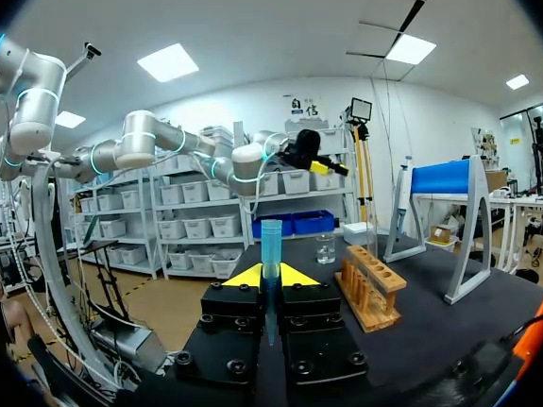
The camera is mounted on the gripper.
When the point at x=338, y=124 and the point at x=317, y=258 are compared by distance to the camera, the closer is the point at x=317, y=258.
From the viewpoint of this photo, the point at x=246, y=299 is 8 centimetres away.
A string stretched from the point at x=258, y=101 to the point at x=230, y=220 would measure 168 centimetres.
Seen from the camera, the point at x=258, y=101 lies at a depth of 254 centimetres.
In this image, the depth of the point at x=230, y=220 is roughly 212 centimetres.
